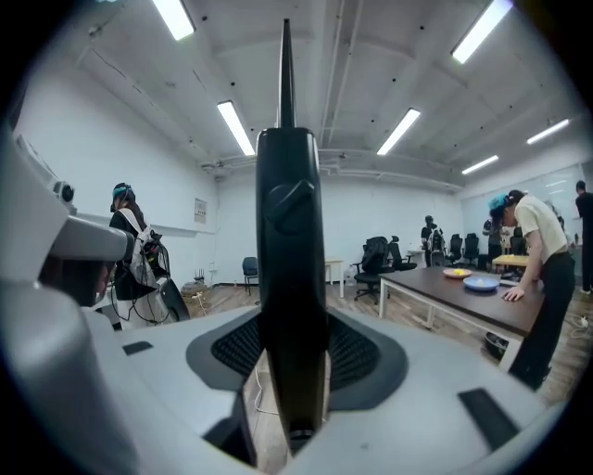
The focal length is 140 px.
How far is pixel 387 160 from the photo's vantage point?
310.0cm

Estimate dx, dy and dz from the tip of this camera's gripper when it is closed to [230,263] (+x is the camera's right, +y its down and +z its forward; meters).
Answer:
(-1.848, 0.658, 3.449)

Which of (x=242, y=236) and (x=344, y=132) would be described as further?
(x=242, y=236)

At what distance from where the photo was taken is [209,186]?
10.684 feet

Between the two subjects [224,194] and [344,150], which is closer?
[344,150]

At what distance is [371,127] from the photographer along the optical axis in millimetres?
2446

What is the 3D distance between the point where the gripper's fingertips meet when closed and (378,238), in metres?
2.874

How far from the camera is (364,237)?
3350 mm

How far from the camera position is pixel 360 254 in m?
3.330

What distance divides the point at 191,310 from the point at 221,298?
0.751 meters

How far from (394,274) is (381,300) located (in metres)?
0.287

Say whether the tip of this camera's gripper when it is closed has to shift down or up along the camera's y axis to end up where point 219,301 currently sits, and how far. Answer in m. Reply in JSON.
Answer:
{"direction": "down", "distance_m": 1.243}

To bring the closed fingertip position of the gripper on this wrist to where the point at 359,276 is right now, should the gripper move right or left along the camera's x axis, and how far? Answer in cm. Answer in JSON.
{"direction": "right", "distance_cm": 117.1}

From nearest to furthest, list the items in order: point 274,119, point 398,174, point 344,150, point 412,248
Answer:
point 274,119, point 344,150, point 398,174, point 412,248

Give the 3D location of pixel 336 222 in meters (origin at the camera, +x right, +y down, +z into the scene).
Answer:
(0.949, -0.387, 3.361)

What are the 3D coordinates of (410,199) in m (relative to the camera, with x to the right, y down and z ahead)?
(3.284, -1.117, 3.397)

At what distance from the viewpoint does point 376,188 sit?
3.396 m

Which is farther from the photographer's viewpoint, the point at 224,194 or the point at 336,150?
the point at 224,194

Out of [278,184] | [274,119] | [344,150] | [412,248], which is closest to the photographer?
[278,184]

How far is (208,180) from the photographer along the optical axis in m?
3.160

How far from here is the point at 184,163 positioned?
88.56 inches

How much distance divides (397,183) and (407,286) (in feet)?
12.621

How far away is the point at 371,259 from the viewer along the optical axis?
245.2 centimetres

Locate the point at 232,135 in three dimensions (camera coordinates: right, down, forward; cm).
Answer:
(-136.3, -210.1, 234.6)

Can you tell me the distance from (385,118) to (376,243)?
2.677 m

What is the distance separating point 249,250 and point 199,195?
188.2cm

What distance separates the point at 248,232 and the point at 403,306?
3743 millimetres
